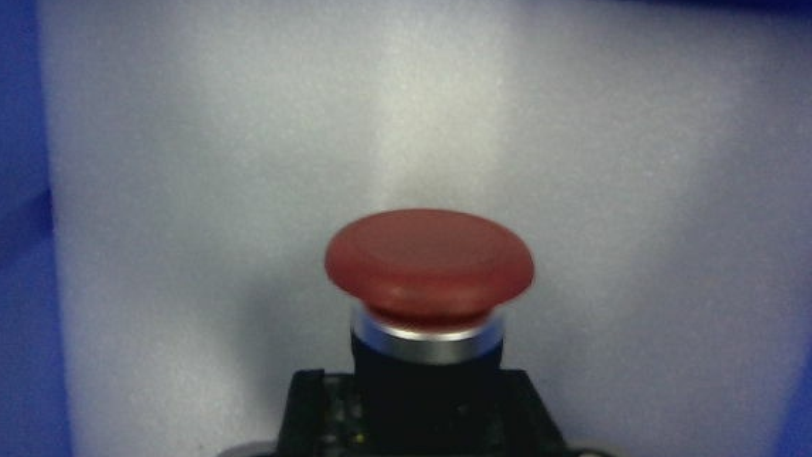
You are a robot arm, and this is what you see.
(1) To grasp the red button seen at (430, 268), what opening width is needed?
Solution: Approximately 3.9 cm
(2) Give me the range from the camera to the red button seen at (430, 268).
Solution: Approximately 12.0 cm
